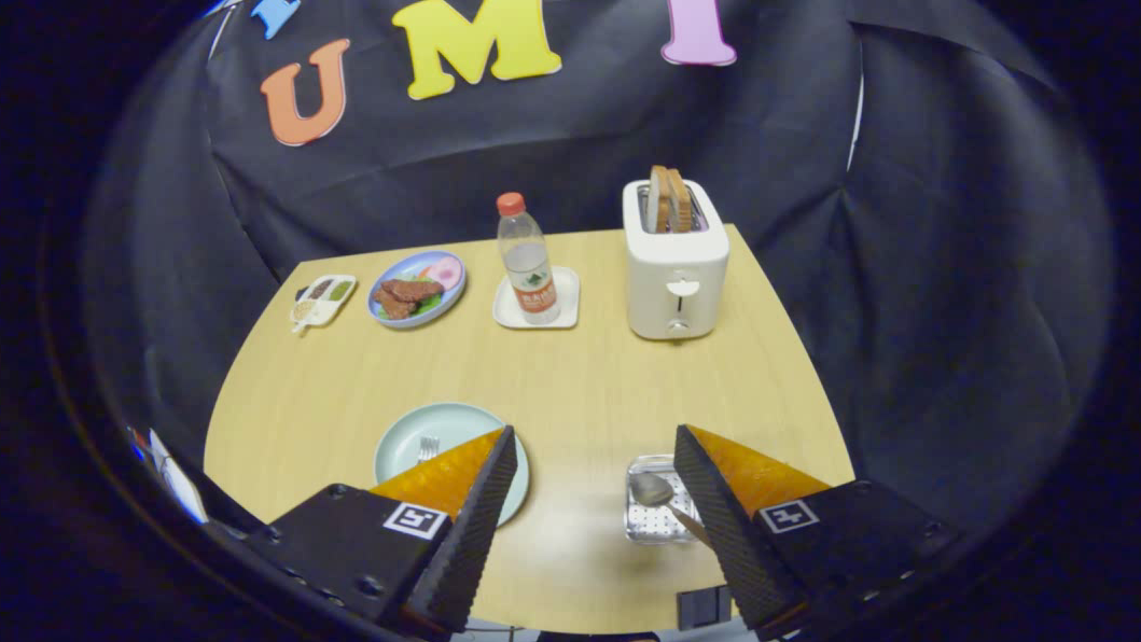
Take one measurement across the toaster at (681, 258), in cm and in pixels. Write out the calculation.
Physical size ≈ 11.3 cm
Edges: (629, 261), (728, 256)
Size in the image = sqrt((728 - 629)^2 + (261 - 256)^2) = 99 px
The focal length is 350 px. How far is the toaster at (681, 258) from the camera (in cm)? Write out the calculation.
Distance = focal length * physical size / size in the image = 350 * 11.3 / 99 = 39.9 cm
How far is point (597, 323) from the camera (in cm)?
51.8
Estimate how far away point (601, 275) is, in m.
0.605
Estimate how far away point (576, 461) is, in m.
0.347
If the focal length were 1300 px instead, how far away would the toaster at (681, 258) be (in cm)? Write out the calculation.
Distance = focal length * physical size / size in the image = 1300 * 11.3 / 99 = 148.4 cm
